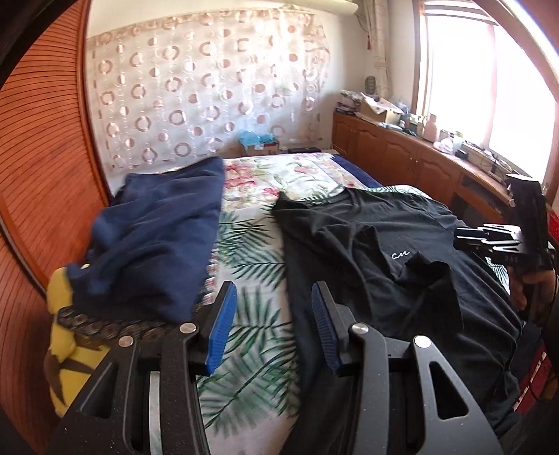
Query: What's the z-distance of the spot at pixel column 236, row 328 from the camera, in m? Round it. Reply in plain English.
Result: The spot at pixel column 236, row 328 appears at a camera distance of 0.21 m.
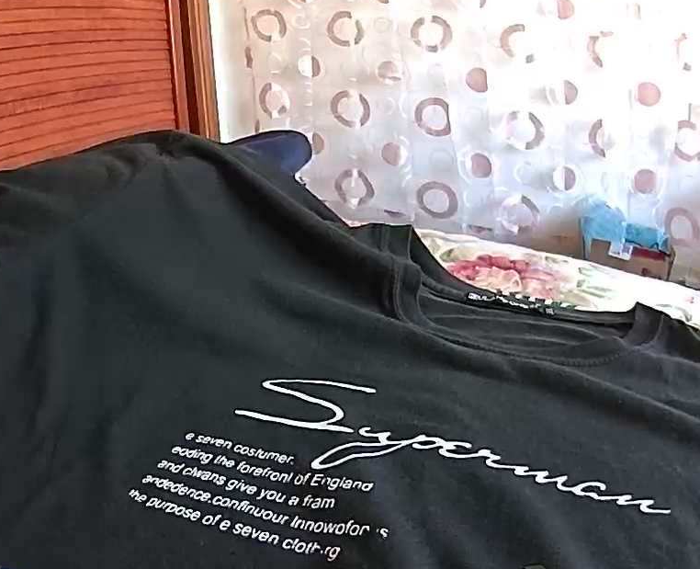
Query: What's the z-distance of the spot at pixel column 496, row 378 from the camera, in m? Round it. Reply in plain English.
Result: The spot at pixel column 496, row 378 appears at a camera distance of 0.29 m.
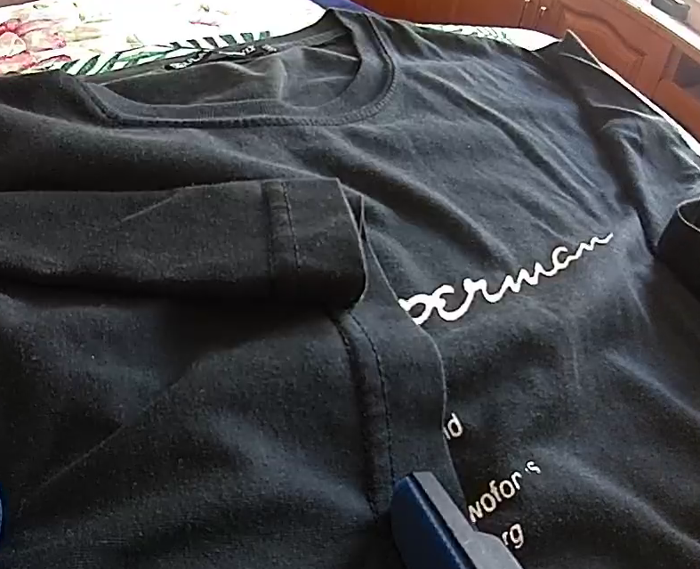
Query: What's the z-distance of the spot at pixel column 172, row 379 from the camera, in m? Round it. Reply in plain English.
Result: The spot at pixel column 172, row 379 appears at a camera distance of 0.12 m.
